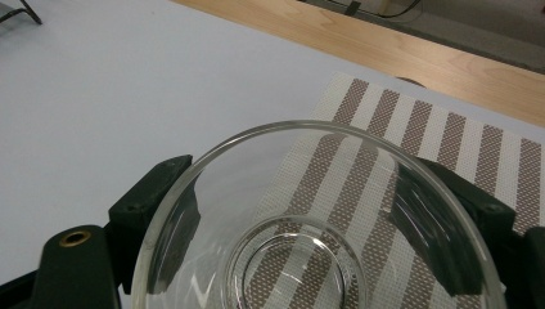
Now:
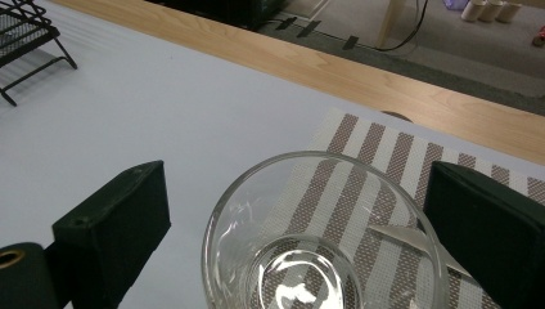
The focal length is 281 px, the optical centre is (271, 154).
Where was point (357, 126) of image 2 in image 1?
[368, 93]
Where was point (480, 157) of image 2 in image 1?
[507, 130]
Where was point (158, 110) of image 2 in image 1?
[138, 73]
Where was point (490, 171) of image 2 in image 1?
[519, 146]
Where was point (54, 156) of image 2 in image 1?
[16, 126]
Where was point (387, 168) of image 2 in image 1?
[402, 140]
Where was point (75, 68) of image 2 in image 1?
[39, 24]
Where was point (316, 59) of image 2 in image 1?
[320, 18]
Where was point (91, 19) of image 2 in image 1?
out of view
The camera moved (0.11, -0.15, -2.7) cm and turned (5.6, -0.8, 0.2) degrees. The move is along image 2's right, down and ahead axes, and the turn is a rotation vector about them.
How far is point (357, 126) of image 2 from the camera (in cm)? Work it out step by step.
Same point in image 1: (368, 93)
Lens distortion: small
Corrected for the turn = (368, 93) rotated by (-5.6, 0.8, -0.2) degrees = (371, 121)
Parallax in x = 371 − 357 = 14 px
Pixels from centre = 371 − 271 = 100 px
Depth = (focal length × move right − pixels from centre × move ahead) ÷ parallax = (281 × 0.11 − 100 × (-2.7)) ÷ 14 = (30.91 − (-270)) ÷ 14 = 300.91 ÷ 14 = 21.5 cm
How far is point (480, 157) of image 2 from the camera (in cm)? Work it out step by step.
Same point in image 1: (507, 130)
Lens distortion: small
Corrected for the turn = (507, 130) rotated by (-5.6, 0.8, -0.2) degrees = (513, 157)
Parallax in x = 513 − 480 = 33 px
Pixels from centre = 513 − 271 = 242 px
Depth = (focal length × move right − pixels from centre × move ahead) ÷ parallax = (281 × 0.11 − 242 × (-2.7)) ÷ 33 = (30.91 − (-653.4)) ÷ 33 = 684.31 ÷ 33 = 20.7 cm
